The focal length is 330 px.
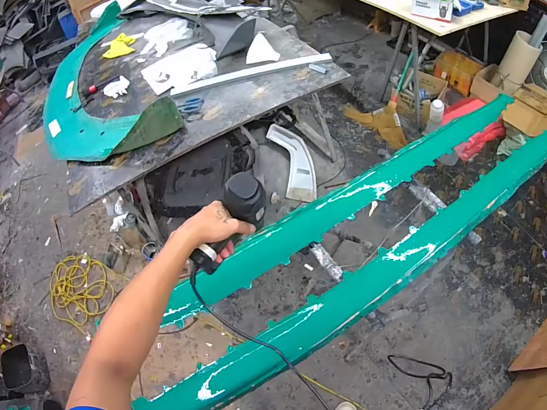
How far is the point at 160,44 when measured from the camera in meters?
1.679

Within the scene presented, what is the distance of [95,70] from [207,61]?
0.825m

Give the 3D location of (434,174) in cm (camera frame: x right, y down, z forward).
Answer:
(102.6, -18.8, 192.0)

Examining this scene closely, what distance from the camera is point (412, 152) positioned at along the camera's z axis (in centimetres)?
105.2

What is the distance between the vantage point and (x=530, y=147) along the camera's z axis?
1.011 meters

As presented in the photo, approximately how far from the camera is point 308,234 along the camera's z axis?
0.968 m

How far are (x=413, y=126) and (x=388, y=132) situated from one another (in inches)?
8.21

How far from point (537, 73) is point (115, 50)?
3046mm

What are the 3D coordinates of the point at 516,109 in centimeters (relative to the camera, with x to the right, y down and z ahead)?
(169.8, -66.8, 177.3)

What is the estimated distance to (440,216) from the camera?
3.047ft

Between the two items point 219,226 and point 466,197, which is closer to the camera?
point 219,226

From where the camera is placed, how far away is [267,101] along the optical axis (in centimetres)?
120.6

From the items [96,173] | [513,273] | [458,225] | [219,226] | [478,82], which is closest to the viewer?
[219,226]

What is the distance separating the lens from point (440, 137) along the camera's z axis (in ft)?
3.563

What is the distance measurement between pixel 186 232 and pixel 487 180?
0.989 m

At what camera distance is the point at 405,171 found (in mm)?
1021

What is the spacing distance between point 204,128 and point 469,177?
1.704 meters

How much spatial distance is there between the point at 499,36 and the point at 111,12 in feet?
10.321

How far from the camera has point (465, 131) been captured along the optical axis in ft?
3.634

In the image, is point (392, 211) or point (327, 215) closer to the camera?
point (327, 215)

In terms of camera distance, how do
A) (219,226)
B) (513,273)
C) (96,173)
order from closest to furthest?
(219,226) < (96,173) < (513,273)

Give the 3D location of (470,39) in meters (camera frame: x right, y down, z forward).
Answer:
(1.706, -1.463, 2.241)
